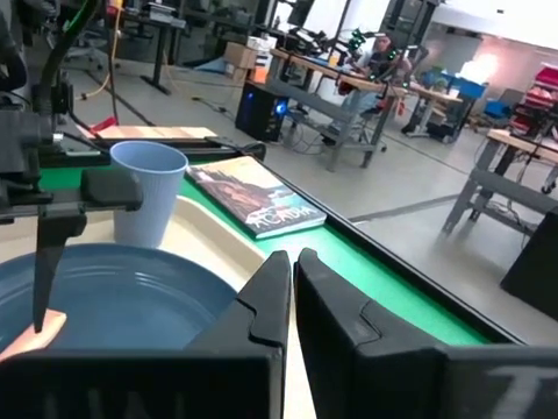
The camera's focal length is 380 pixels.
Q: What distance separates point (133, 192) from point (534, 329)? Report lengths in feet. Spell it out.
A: Nine feet
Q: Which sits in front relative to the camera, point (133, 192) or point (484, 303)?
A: Point (133, 192)
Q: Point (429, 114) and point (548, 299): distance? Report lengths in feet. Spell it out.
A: Eleven feet
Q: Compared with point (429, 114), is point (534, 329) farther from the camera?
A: No
